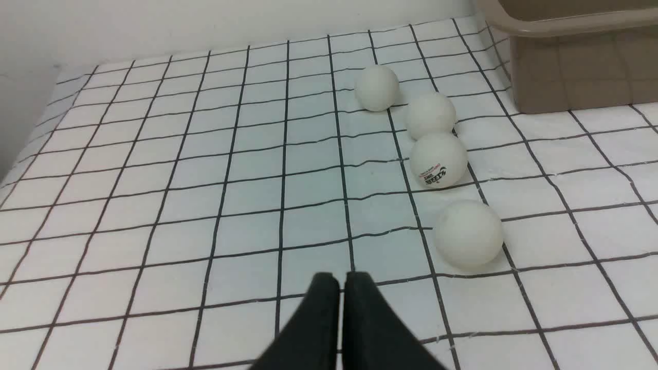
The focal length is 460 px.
Looking at the spot at pixel [295, 93] and the spot at pixel [36, 68], the one further back is the spot at pixel [36, 68].
The spot at pixel [168, 25] is at a depth of 0.539 m.
The actual distance between the spot at pixel [596, 58] and the spot at pixel [168, 25] is close to 0.440 m.
The distance between the camera and the spot at pixel [435, 250] comes out to 0.296 m.
In the real scene, the spot at pixel [36, 68] and the spot at pixel [435, 250] are separated by 0.530 m, point to point.
The scene depth at the spot at pixel [596, 58] is 0.337 m.
Relative to the camera, the spot at pixel [161, 207] sits at a depth of 0.362 m.
Straight-line distance, the spot at pixel [295, 93] to the spot at pixel [161, 207]: 0.180 m.
